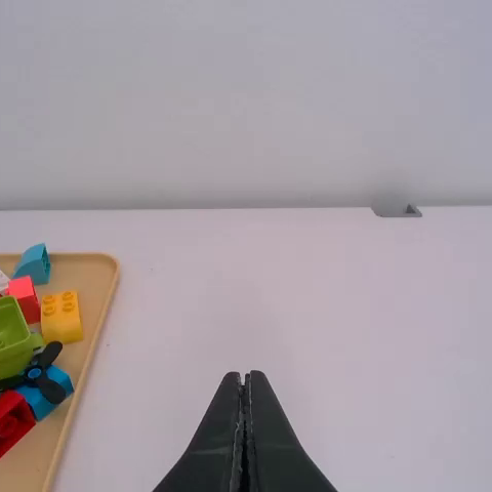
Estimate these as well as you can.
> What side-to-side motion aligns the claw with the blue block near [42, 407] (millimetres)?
left: 141
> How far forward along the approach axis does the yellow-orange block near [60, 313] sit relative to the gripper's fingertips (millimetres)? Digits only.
222
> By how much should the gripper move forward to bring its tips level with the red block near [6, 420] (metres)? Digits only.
0.117
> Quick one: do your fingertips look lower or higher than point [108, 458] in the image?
higher
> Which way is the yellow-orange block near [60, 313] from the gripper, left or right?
left
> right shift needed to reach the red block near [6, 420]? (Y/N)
N
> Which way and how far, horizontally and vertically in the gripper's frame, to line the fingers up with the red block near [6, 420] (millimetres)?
left: 156, down: 146
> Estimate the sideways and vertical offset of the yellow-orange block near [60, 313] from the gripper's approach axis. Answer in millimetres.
left: 159, down: 133
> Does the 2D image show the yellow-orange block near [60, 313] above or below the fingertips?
above
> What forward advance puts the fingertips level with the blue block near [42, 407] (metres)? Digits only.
0.134
